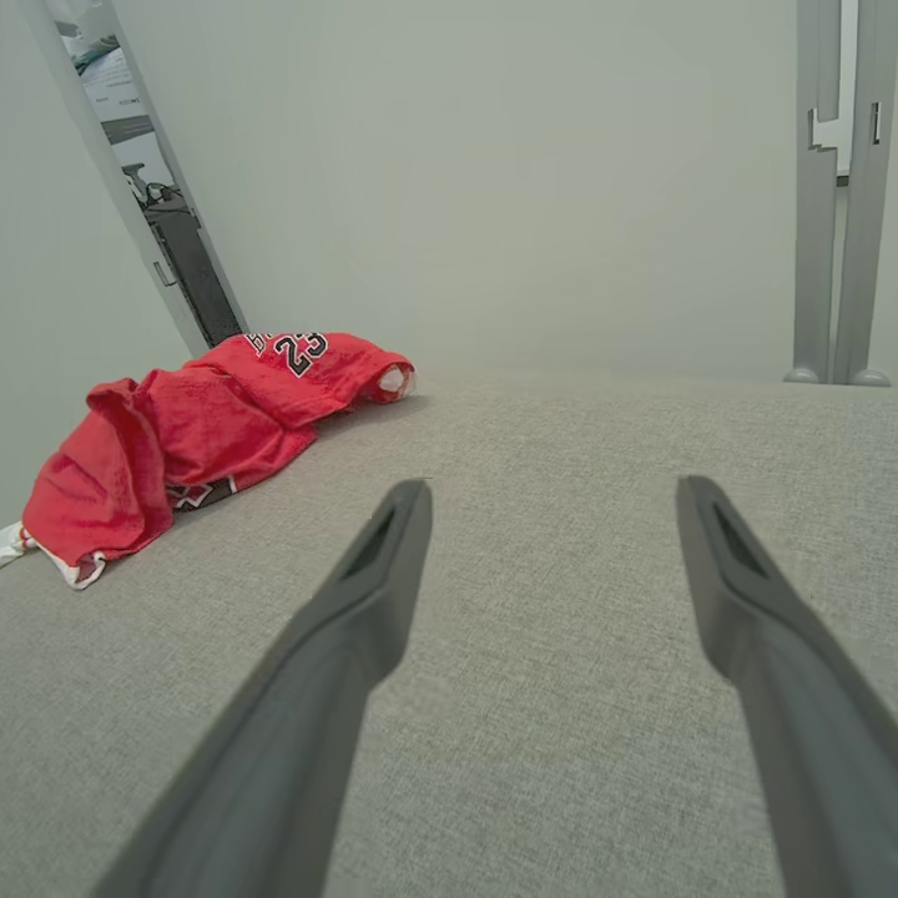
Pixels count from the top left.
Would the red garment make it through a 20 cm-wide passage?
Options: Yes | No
Yes
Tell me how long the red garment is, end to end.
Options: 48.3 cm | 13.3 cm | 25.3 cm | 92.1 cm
25.3 cm
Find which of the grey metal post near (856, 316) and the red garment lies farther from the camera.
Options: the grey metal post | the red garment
the grey metal post
